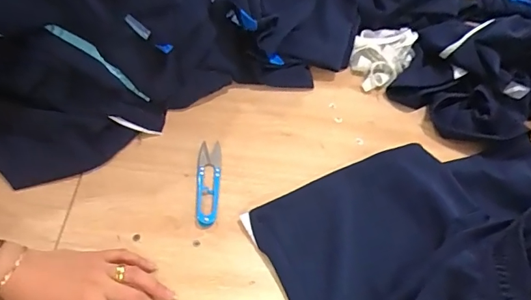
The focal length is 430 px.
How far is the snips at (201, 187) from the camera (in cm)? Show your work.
Opposite edges: (205, 141), (202, 227)
Real size ≈ 10.6 cm
Size in pixels = √((205 − 202)² + (227 − 141)²) = 86 px
Depth = focal length × real size / size in pixels = 430 × 10.6 / 86 = 53.0 cm
